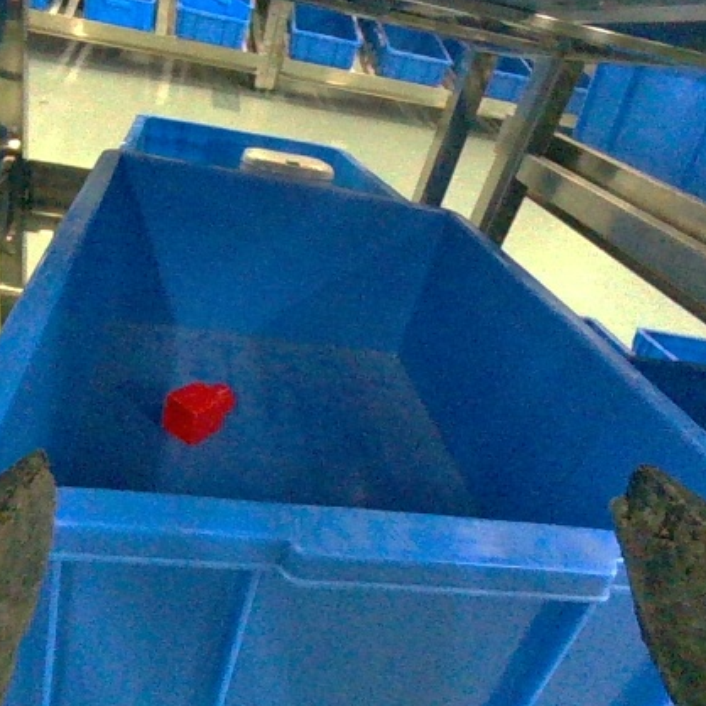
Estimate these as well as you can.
What do the fingertips have to move, sideways, up/down and forward/back, to reach the big blue crate at (x=387, y=539)?
Answer: The end effector reaches the big blue crate at (x=387, y=539) with its fingertips after moving 1.0 inches right, 4.1 inches down and 3.3 inches forward.
What's the remaining forward stroke to the small red block at (x=195, y=407)?
Answer: The remaining forward travel before the fingers are even with the small red block at (x=195, y=407) is 13.6 inches.
Relative to the TCP, is the small red block at (x=195, y=407) off to the right? Write 1 for yes and 0 for no.
Answer: 0
